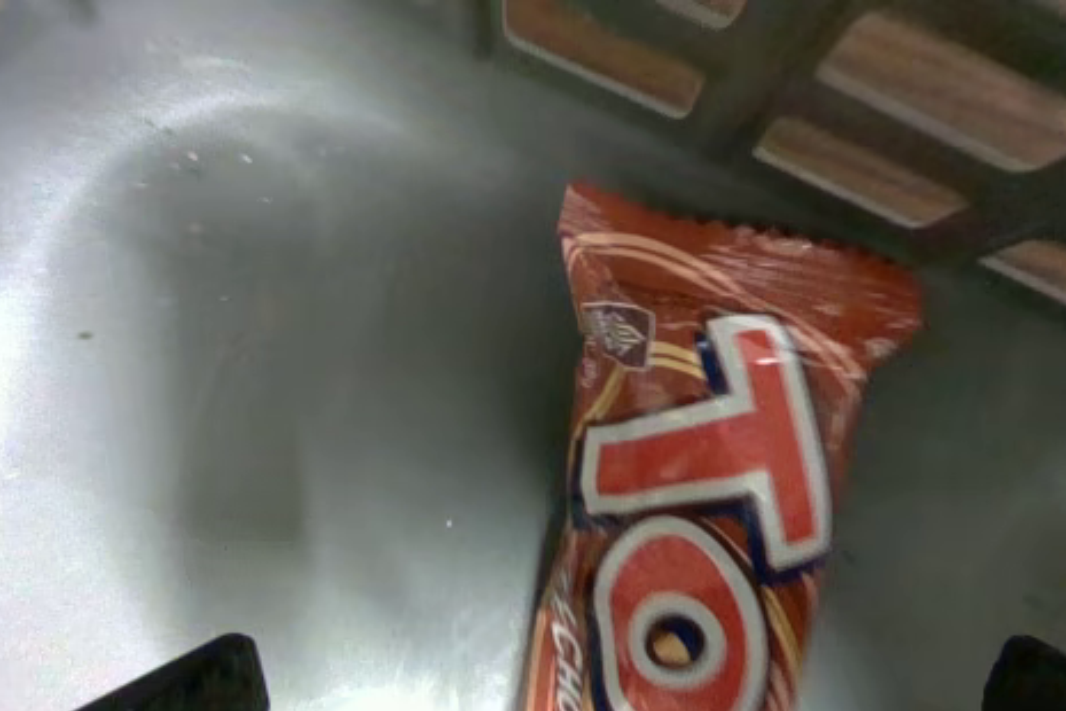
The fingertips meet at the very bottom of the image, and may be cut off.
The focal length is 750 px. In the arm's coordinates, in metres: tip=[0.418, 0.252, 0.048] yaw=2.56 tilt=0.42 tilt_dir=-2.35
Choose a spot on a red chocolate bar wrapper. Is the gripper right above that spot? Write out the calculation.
Red chocolate bar wrapper: pixel (693, 517)
Where the gripper would land: (613, 661)
Offset right in the picture ≈ 0.010 m
Offset up in the picture ≈ 0.020 m
Picture right, in the arm's axes = (cos(yaw), sin(yaw)) = (cos(2.56), sin(2.56)) = (-0.836, 0.549)
Picture up, in the arm's axes = (-sin(yaw), cos(yaw)) = (-0.549, -0.836)
Move = offset right · picture right + offset up · picture up = 0.010 · (-0.836, 0.549) + 0.020 · (-0.549, -0.836) = (-0.019, -0.011) m
New position = tip + move = (0.418, 0.252) + (-0.019, -0.011) = (0.399, 0.241) m
Distance to move = √((-0.019)² + (-0.011)²) = 0.022 m
Lined up (within 0.02 m)? 0.022 ≥ 0.02, so no
